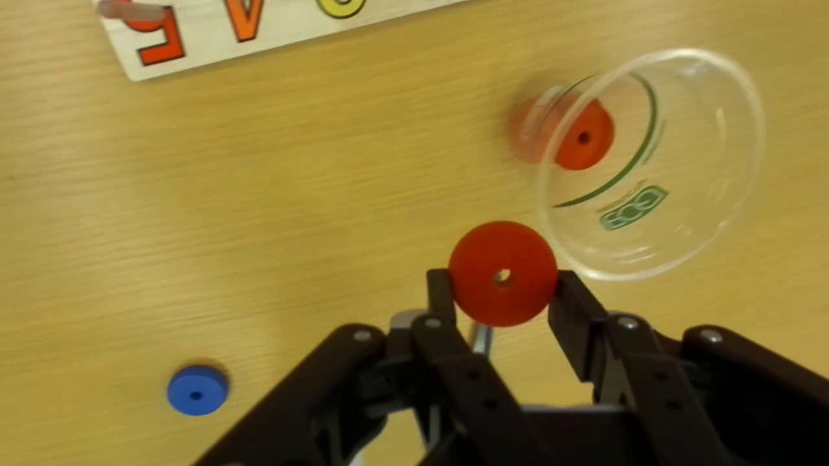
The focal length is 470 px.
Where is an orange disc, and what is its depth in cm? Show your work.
Position in the image: (480, 259)
Edge pixels: (493, 221), (515, 326)
Size in pixels = √((515 - 493)² + (326 - 221)²) = 107 px
Physical size ≈ 3.7 cm
Distance from the camera = focal length · physical size / size in pixels = 470 · 3.7 / 107 = 16.3 cm
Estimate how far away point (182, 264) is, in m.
0.291
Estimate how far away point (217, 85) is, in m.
0.252
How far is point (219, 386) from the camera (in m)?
0.323
